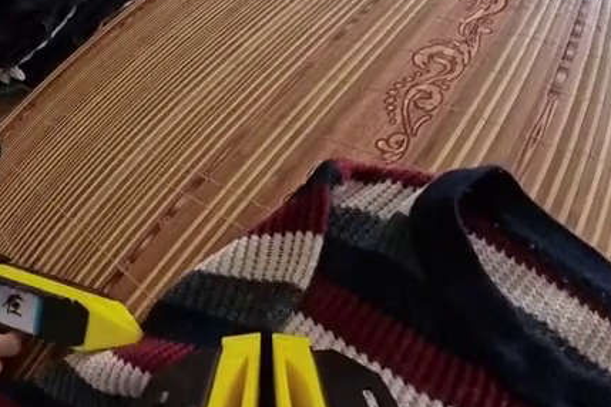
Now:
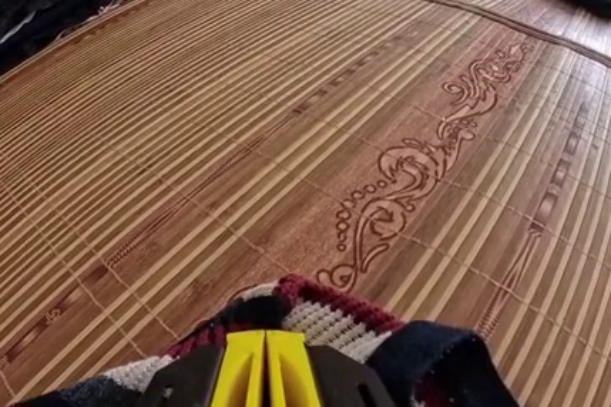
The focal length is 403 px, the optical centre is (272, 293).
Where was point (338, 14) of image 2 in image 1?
out of view
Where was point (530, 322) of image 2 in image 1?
[560, 157]
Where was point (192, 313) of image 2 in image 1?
[277, 193]
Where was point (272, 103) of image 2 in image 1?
[315, 35]
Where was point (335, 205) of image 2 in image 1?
[382, 95]
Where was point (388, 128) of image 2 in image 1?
[416, 36]
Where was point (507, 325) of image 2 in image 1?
[541, 162]
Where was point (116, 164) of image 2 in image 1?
[191, 105]
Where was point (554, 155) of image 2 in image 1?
[563, 39]
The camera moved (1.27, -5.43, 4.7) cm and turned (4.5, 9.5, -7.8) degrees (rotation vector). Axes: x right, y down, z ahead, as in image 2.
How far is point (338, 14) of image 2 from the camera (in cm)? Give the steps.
Match in image 1: out of view, so can't triangulate
Depth ≈ 38.9 cm
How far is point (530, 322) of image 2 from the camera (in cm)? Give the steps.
Match in image 1: (560, 157)
Lens distortion: too large to triangulate
Depth ≈ 17.4 cm
